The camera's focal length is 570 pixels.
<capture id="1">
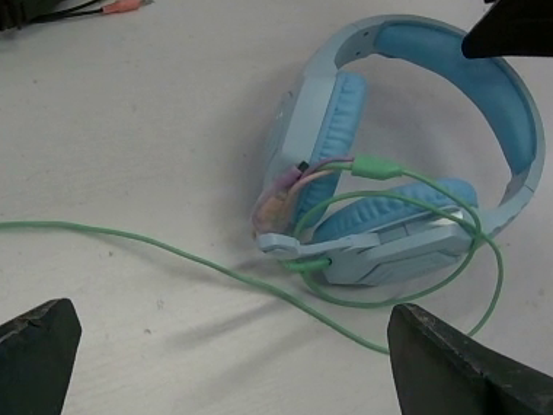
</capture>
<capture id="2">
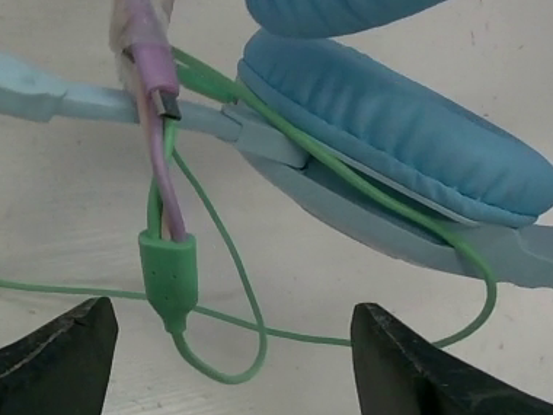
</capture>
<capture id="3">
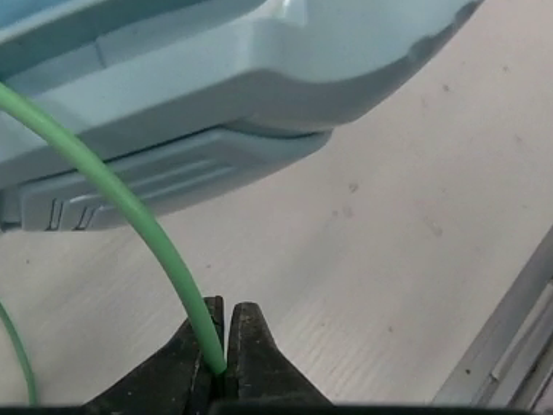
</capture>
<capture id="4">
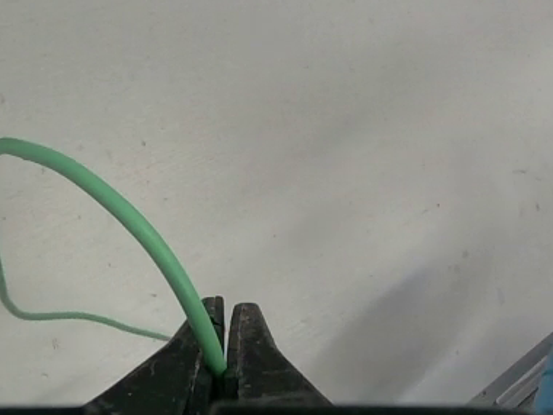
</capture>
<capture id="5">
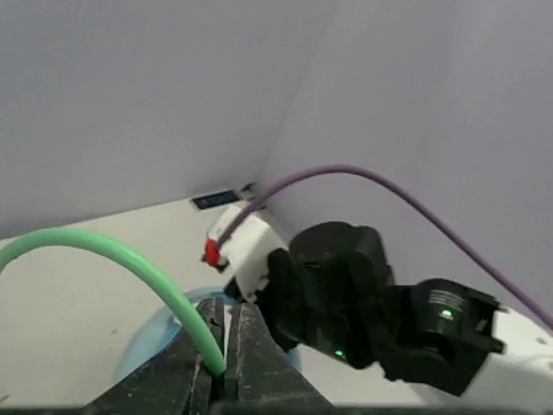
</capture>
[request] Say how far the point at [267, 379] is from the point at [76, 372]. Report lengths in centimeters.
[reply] 72.8
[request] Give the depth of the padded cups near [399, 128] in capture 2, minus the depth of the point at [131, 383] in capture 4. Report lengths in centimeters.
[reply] 7.0
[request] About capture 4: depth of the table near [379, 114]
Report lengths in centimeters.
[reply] 46.8
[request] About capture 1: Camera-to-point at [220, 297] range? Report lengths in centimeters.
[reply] 37.7
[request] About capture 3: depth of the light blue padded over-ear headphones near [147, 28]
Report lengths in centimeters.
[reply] 9.4
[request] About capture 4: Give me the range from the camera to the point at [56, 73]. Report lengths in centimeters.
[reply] 36.0
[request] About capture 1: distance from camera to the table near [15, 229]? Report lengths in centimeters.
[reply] 34.5
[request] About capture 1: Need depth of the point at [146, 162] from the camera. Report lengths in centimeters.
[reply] 40.4
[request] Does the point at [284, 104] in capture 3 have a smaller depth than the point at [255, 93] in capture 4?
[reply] Yes.
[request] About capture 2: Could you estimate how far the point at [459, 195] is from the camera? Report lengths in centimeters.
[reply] 16.6
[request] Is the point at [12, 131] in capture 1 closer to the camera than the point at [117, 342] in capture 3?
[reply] No.
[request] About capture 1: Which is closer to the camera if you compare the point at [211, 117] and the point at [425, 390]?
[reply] point at [425, 390]
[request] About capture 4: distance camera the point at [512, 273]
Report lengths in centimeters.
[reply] 50.7
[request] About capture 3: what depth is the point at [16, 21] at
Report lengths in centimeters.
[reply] 8.6
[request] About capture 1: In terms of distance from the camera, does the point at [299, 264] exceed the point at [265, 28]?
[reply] No.
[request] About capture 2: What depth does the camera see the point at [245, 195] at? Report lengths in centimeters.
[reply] 37.8
